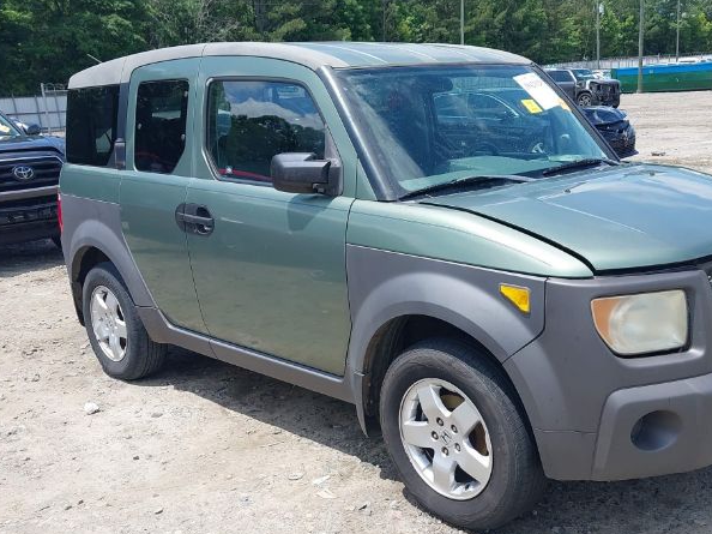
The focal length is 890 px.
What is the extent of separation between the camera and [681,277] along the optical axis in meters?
3.10

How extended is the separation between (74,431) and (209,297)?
3.91 feet

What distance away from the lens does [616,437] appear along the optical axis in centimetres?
310

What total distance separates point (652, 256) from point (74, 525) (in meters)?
2.76

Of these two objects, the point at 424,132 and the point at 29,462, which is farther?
the point at 29,462

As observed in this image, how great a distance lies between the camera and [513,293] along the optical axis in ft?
10.5

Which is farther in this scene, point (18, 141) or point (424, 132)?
point (18, 141)

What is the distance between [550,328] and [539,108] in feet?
5.90

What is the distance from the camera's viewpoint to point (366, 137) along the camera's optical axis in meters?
3.92

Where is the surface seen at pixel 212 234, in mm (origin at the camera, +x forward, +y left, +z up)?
(4611, 727, 164)

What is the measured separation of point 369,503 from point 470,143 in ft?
5.64

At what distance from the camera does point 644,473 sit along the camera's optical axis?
3.20 metres

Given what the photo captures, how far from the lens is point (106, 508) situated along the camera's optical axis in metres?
4.19

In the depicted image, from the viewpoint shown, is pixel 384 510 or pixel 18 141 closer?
pixel 384 510

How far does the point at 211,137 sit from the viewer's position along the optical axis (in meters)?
4.72

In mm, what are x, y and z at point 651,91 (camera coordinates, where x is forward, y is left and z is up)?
(53060, -17830, 10574)

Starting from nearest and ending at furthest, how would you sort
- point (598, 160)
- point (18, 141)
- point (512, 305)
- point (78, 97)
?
point (512, 305) < point (598, 160) < point (78, 97) < point (18, 141)

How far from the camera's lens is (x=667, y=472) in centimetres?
321

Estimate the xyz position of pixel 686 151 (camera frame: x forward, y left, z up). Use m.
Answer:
(17.66, -6.66, 2.33)

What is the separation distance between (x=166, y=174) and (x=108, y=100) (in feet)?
2.82

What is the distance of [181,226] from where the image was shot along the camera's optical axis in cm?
482

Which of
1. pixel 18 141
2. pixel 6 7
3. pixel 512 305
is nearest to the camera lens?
pixel 512 305

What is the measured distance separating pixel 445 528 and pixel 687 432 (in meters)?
1.11
